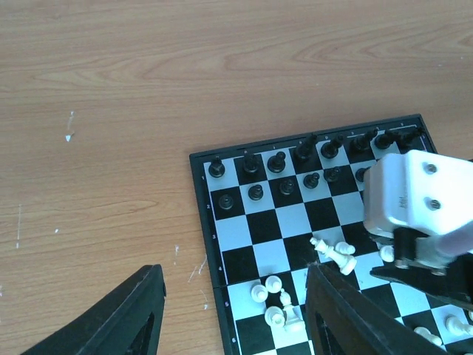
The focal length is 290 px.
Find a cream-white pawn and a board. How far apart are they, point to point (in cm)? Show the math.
Cream-white pawn: at (345, 262), depth ≈ 27.5 cm
Board: at (256, 239), depth ≈ 29.3 cm
Offset across the image ≈ 8.5 cm
Depth offset = 29.3 - 27.5 = 1.8 cm
Straight-line distance = √(offset across the image² + depth offset²) = √(8.5² + 1.8²) = 8.7 cm
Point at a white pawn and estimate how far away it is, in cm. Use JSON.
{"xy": [454, 325], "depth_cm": 27.1}
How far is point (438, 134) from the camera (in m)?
0.356
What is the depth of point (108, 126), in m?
0.342
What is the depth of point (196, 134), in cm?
34.3
